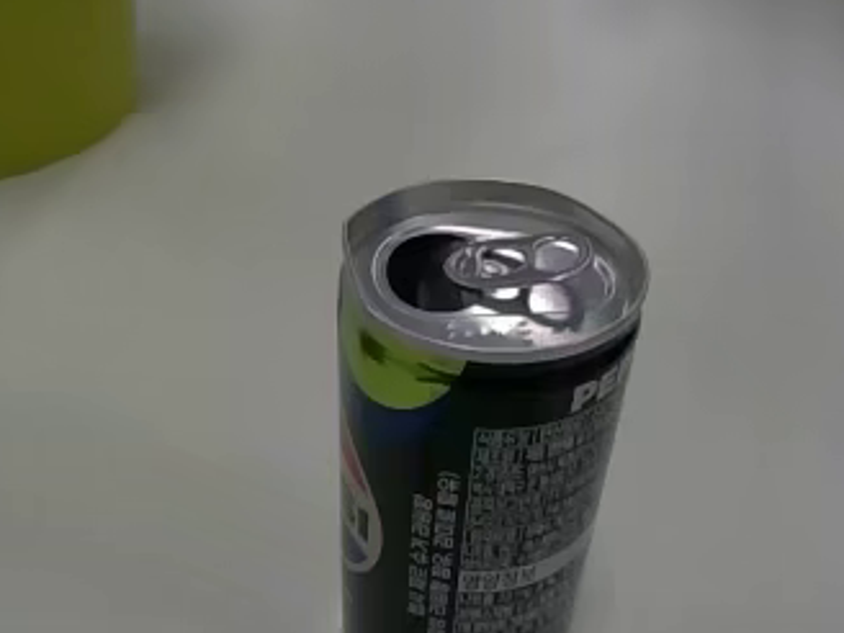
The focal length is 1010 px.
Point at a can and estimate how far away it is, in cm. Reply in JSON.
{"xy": [482, 371], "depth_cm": 15.4}
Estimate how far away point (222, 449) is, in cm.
28.4
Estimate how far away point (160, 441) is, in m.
0.28
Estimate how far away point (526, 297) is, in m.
0.17
